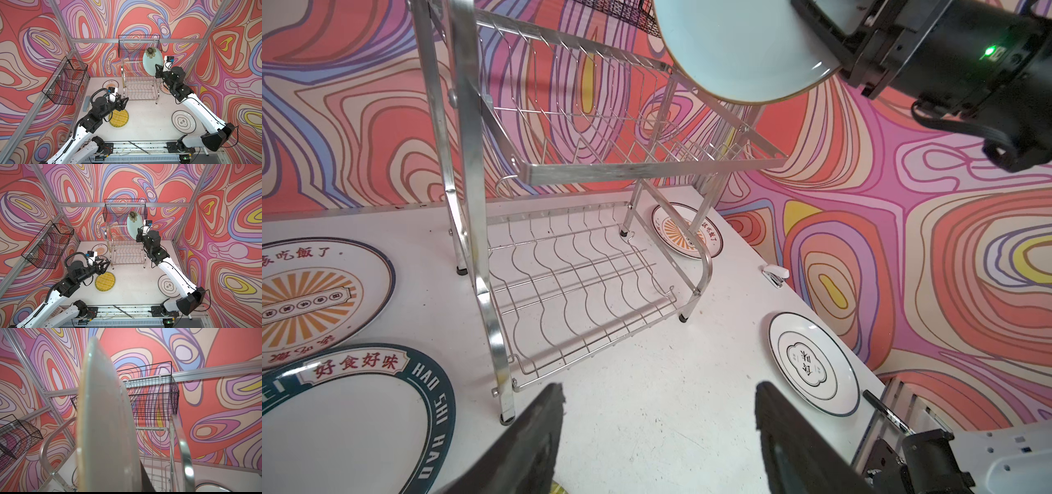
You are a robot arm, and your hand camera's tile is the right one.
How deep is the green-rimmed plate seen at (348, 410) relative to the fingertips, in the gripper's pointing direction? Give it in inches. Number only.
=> 5.0
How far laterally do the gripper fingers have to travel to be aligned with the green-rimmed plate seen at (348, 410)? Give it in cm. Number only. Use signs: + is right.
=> -32.1
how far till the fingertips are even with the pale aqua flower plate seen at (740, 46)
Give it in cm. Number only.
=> 24.4
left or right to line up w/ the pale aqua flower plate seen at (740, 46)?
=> right
